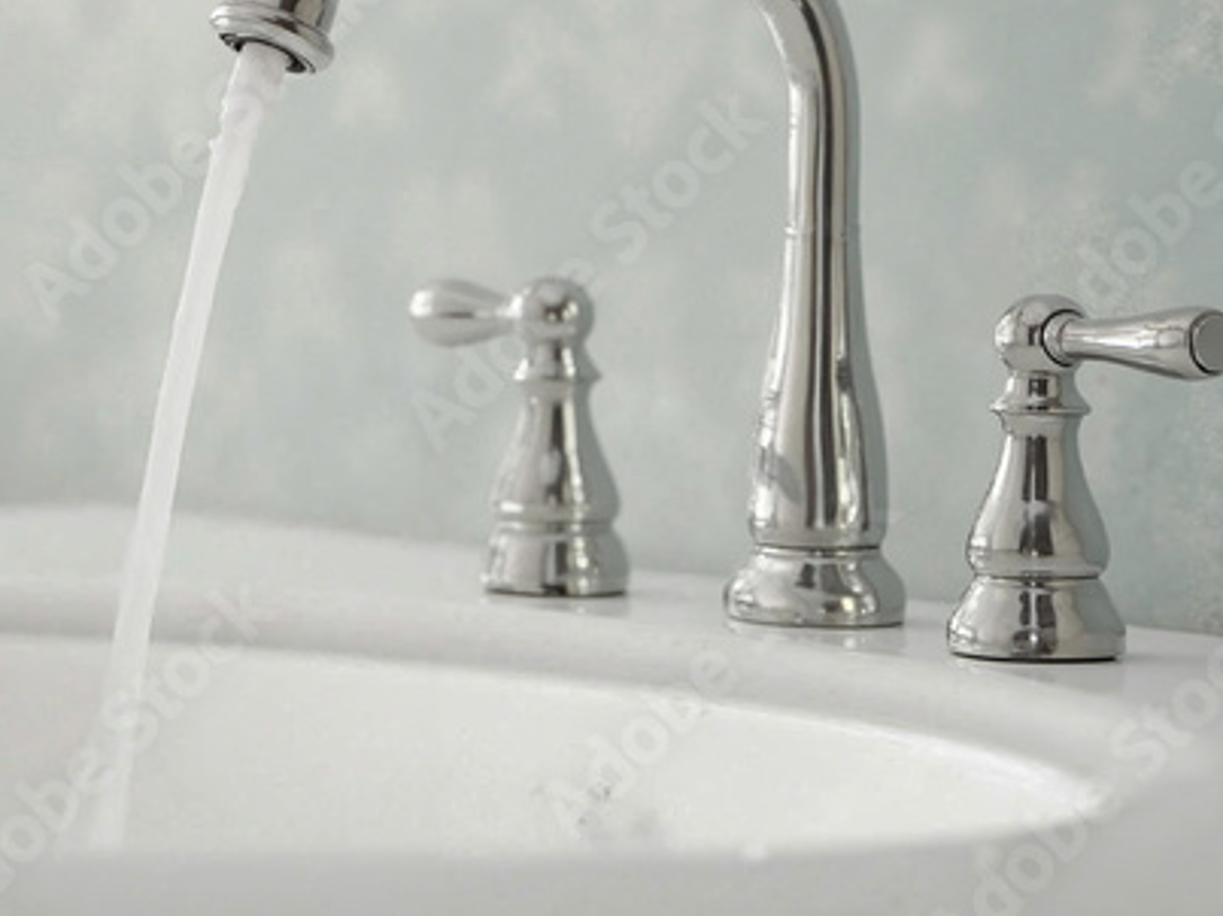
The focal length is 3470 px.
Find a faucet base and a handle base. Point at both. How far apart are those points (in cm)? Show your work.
Faucet base: at (817, 589), depth ≈ 103.9 cm
Handle base: at (1036, 620), depth ≈ 98.3 cm
Gap in the image plane ≈ 5.9 cm
Depth gap = 103.9 - 98.3 = 5.6 cm
Straight-line distance = sqrt(gap in the image plane^2 + depth gap^2) = sqrt(5.9^2 + 5.6^2) = 8.1 cm
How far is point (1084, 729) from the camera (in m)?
0.909
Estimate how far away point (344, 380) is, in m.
1.322
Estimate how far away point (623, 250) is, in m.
1.219
